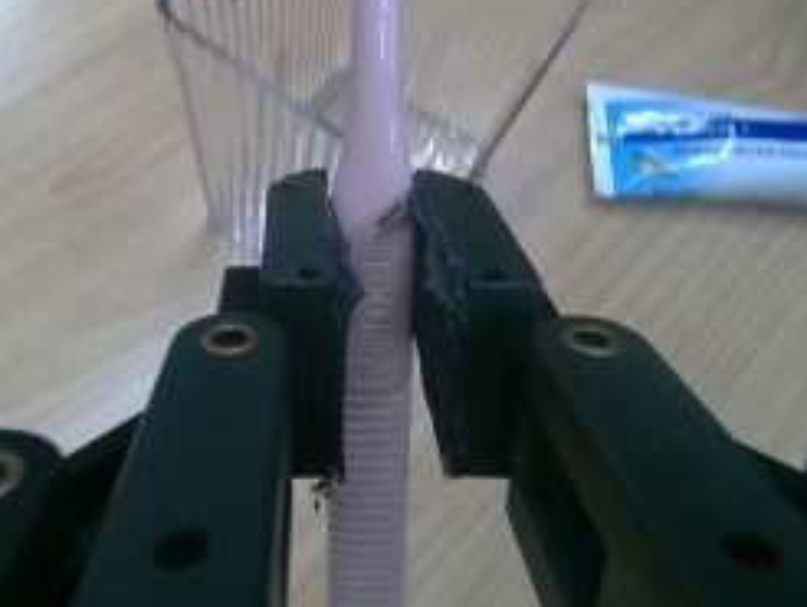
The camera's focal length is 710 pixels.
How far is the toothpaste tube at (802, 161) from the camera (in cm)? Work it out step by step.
Real size ≈ 3.7 cm
Edge pixels: (800, 204), (806, 116)
Size in the image = √((806 - 800)² + (204 - 116)²) = 88 px
Distance from the camera = focal length × real size / size in the image = 710 × 3.7 / 88 = 29.9 cm
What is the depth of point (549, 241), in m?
0.290
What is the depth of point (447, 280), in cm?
8.8
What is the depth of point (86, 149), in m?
0.289
